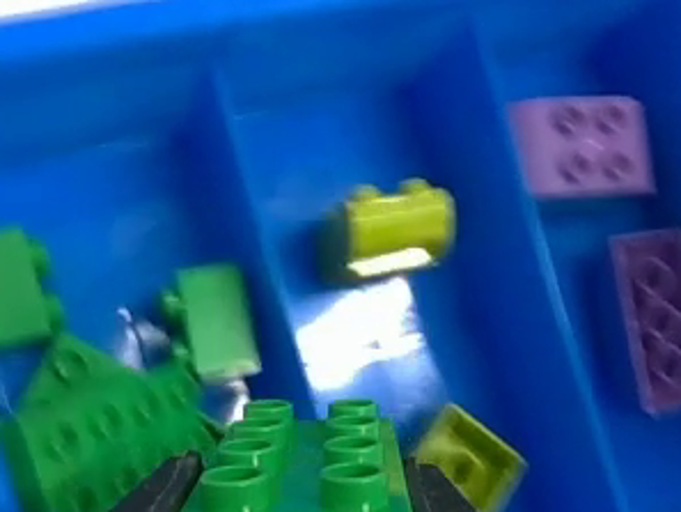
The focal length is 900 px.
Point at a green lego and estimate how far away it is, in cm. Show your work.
Pixel: (301, 506)
Opposite edges: (191, 497), (406, 497)
Span in pixels = 406 - 191 = 215 px
True span ~ 3.0 cm
Depth = focal length * true span / span in pixels = 900 * 3.0 / 215 = 12.6 cm
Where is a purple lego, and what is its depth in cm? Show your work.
Pixel: (581, 143)
Opposite edges: (581, 97), (581, 196)
Span in pixels = 196 - 97 = 99 px
True span ~ 3.3 cm
Depth = focal length * true span / span in pixels = 900 * 3.3 / 99 = 30.0 cm
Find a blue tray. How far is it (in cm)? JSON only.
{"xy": [159, 136], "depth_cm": 28.7}
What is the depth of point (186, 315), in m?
0.260
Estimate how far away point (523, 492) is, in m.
0.306
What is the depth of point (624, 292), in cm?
31.8
